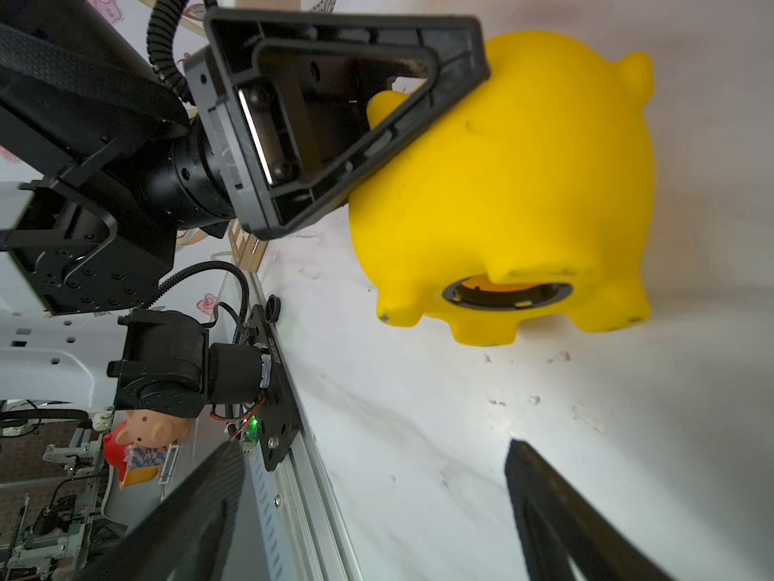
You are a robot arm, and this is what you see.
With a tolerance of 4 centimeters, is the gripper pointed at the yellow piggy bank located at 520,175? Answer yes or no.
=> no
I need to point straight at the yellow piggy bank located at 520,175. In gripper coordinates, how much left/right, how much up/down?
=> Shift 38 millimeters right and 72 millimeters up.
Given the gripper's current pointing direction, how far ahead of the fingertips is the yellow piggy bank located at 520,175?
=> 24 millimeters ahead.
